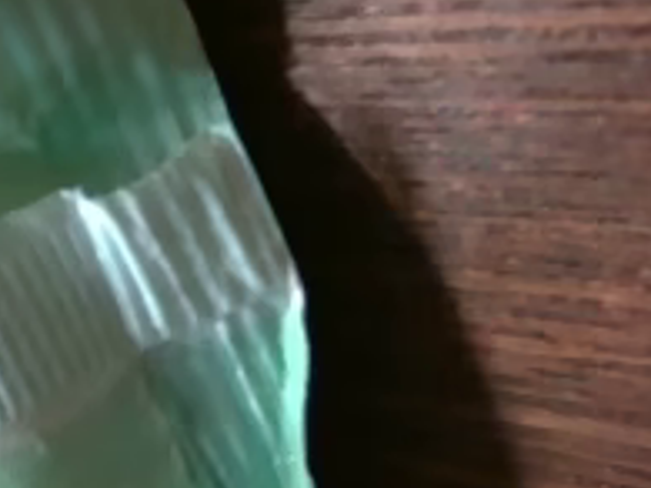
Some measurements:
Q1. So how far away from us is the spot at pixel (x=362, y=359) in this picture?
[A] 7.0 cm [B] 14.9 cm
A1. A

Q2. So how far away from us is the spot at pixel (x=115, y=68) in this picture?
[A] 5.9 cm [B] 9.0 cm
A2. A

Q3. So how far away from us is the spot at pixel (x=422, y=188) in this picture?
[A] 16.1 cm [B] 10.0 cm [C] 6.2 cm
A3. C

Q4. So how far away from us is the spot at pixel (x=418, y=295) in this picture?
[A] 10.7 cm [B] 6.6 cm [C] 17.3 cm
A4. B

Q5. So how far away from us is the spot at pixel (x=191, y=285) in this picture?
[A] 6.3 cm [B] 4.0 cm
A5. A

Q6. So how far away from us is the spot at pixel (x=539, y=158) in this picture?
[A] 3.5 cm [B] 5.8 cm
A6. B

